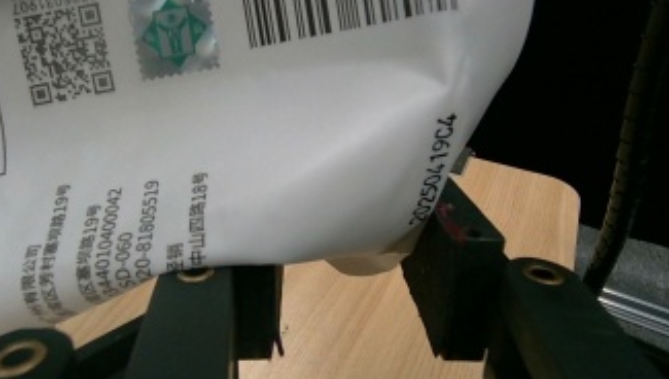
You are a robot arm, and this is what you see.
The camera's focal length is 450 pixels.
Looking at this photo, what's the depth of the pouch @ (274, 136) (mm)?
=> About 64 mm.
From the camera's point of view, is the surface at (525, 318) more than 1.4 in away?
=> Yes.
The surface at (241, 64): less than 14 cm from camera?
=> Yes.
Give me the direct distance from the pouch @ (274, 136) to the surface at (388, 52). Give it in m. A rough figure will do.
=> About 0.02 m.
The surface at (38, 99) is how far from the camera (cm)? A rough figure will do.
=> About 6 cm.
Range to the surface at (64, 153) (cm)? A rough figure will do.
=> About 6 cm.
